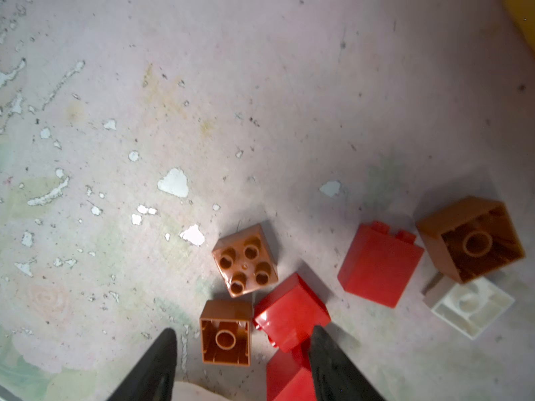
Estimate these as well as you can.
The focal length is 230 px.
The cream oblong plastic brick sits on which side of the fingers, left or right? right
